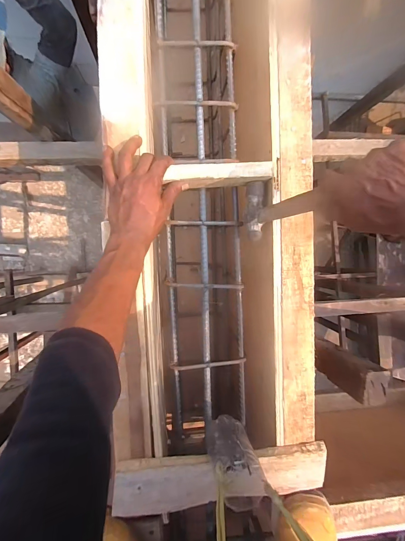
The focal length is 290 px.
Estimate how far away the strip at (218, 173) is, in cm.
47.4
